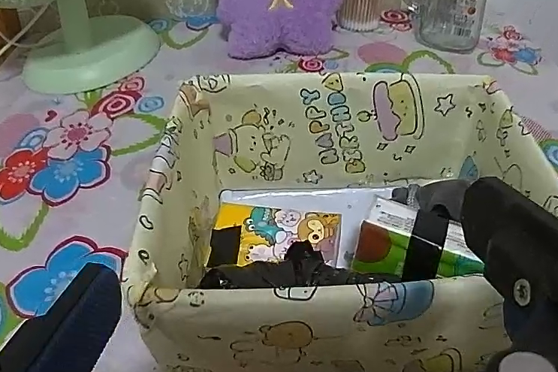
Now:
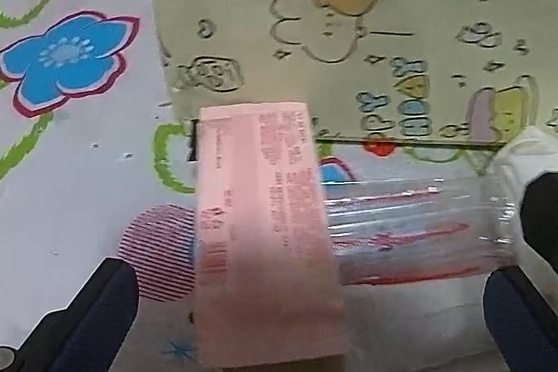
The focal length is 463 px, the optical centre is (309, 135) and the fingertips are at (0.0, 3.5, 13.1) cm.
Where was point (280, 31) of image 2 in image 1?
[240, 356]
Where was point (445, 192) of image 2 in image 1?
out of view
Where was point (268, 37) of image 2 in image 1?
[231, 359]
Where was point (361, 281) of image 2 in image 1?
out of view
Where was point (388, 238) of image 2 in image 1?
out of view
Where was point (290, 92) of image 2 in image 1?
out of view
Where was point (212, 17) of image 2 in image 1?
[185, 353]
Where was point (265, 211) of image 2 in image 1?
out of view
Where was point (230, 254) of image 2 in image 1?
out of view
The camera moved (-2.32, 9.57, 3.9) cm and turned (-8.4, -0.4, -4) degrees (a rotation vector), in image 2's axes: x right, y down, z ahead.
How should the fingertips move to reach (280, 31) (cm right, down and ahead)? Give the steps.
In image 1: (240, 356)
Lens distortion: too large to triangulate
Estimated depth ≈ 14.6 cm
Right of the camera = (x - centre x) * depth / focal length = (280 - 309) * 14.6 / 463 = -0.9 cm
Down from the camera = (y - centre y) * depth / focal length = (31 - 135) * 14.6 / 463 = -3.3 cm
Offset = (right, down, depth) - fingertips = (-0.9, -3.3, 14.6) - (0.0, 3.5, 13.1) = (-0.9, -6.8, 1.5) cm
Would the fingertips close on that exact spot? no
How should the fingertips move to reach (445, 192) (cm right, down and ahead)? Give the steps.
In image 1: out of view, so can't triangulate
Estimated depth ≈ 15.9 cm
Right of the camera ≈ 4.9 cm
Down from the camera ≈ 2.0 cm
Offset = (right, down, depth) - fingertips = (4.9, 2.0, 15.9) - (0.0, 3.5, 13.1) = (4.9, -1.5, 2.8) cm
Would the fingertips close on that exact spot? no
